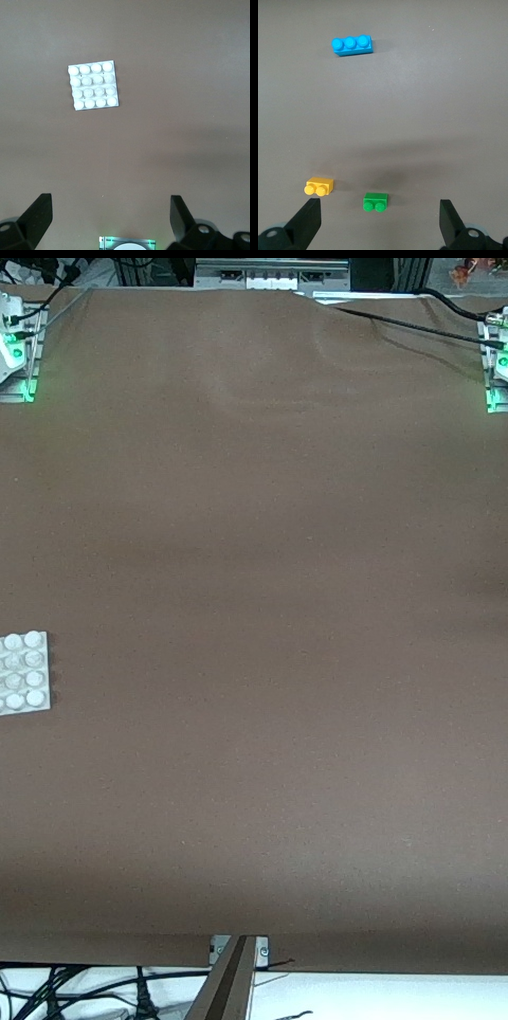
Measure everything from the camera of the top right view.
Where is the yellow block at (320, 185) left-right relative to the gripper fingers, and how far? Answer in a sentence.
It comes to 18.7 cm left.
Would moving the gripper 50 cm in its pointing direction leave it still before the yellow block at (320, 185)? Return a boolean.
false
